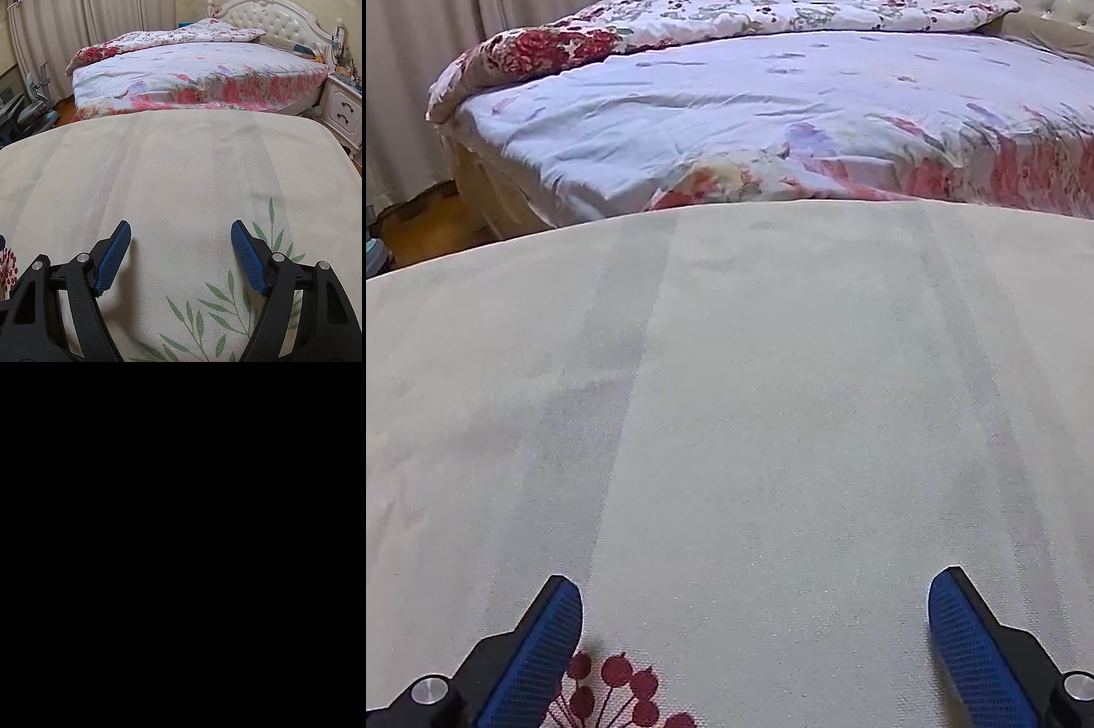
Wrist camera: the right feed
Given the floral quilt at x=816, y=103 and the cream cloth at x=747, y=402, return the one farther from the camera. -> the floral quilt
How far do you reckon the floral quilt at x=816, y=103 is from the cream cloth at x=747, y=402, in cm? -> 36.8 centimetres
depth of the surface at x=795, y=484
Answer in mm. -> 145 millimetres
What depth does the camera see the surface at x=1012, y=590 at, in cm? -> 11.2 centimetres
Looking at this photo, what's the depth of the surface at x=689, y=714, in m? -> 0.100 metres
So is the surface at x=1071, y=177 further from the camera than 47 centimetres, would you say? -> yes
